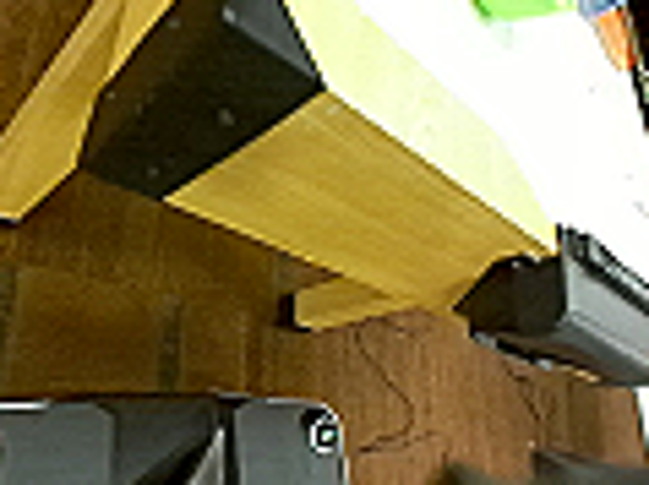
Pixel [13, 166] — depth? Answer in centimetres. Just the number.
64
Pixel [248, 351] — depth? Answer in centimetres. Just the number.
112
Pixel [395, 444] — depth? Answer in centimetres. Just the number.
139
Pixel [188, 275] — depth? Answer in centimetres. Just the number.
107
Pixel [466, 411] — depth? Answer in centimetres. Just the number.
167
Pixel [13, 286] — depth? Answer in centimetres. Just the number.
81
